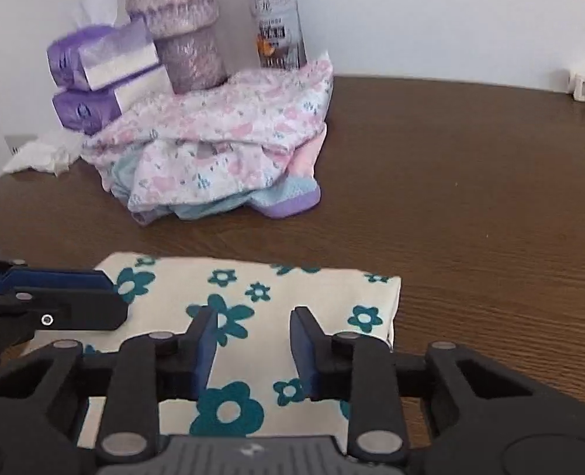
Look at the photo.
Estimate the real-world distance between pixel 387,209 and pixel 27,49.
100.5 cm
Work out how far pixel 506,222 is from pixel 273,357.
21.1 cm
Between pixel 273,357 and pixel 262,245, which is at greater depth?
pixel 262,245
